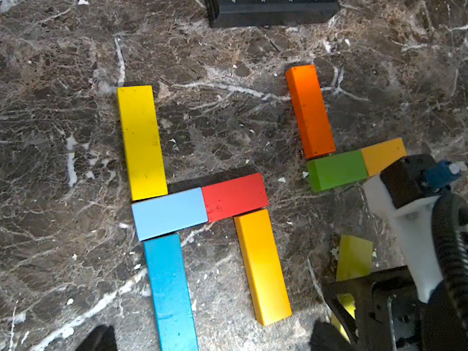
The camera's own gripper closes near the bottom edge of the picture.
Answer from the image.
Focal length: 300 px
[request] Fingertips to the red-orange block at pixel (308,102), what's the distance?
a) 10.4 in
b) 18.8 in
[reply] a)
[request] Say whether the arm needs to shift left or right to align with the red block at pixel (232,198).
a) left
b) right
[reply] b)
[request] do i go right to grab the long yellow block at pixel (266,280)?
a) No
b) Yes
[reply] b)
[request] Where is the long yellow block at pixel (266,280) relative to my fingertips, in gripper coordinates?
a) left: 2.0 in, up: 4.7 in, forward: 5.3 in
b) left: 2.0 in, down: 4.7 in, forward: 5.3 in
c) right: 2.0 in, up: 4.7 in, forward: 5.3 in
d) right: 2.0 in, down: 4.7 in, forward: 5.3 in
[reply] d)
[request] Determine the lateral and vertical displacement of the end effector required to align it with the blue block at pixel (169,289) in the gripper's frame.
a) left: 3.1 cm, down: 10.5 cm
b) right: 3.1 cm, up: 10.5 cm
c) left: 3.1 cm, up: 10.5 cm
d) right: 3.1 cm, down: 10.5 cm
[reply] a)
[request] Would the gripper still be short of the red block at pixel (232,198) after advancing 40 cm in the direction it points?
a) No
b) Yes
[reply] a)
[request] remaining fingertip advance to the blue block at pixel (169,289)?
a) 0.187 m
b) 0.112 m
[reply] b)
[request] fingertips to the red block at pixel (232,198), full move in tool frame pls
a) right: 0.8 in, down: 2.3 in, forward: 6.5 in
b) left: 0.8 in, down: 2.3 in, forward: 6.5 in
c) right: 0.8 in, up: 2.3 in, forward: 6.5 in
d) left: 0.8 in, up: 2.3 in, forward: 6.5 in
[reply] a)
